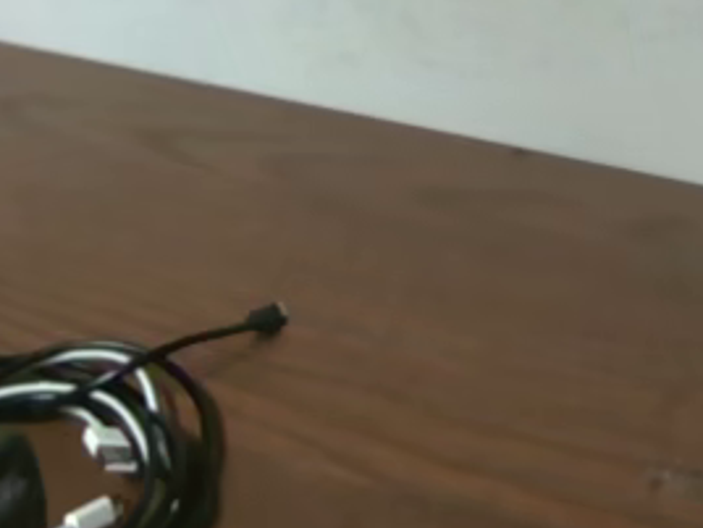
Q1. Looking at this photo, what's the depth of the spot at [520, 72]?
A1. 589mm

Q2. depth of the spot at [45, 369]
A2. 363mm

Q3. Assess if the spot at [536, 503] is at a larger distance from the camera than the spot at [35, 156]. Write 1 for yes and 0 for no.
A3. 0

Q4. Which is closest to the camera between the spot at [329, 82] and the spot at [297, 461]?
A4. The spot at [297, 461]

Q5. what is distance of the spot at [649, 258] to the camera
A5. 493mm

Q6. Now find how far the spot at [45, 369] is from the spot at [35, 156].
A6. 233mm

